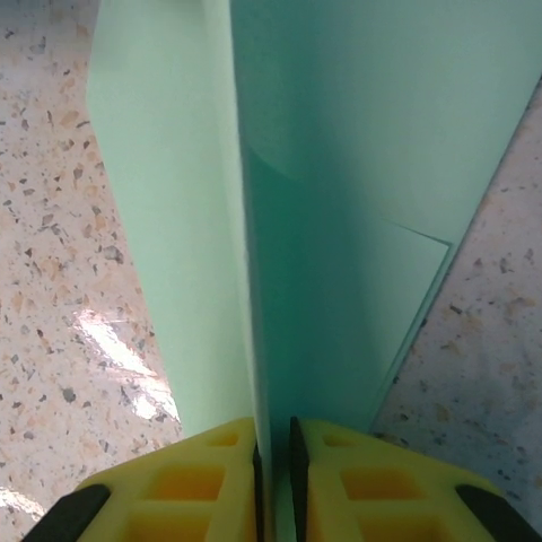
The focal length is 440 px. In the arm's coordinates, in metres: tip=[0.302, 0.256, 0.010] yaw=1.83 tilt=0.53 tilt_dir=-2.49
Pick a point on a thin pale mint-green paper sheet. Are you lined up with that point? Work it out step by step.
Thin pale mint-green paper sheet: at (300, 180)
Going straight down, the gripper lands at: (282, 436)
Gap right in the picture ≈ 0.004 m
Gap up in the picture ≈ 0.055 m
Picture right, in the arm's axes = (cos(yaw), sin(yaw)) = (cos(1.83), sin(1.83)) = (-0.256, 0.967)
Picture up, in the arm's axes = (-sin(yaw), cos(yaw)) = (-0.967, -0.256)
Move = gap right * picture right + gap up * picture up = 0.004 * (-0.256, 0.967) + 0.055 * (-0.967, -0.256) = (-0.054, -0.010) m
New position = tip + move = (0.302, 0.256) + (-0.054, -0.010) = (0.248, 0.246) m
Distance to move = sqrt((-0.054)^2 + (-0.010)^2) = 0.055 m
Lined up (within 0.02 m)? 0.055 >= 0.02, so no
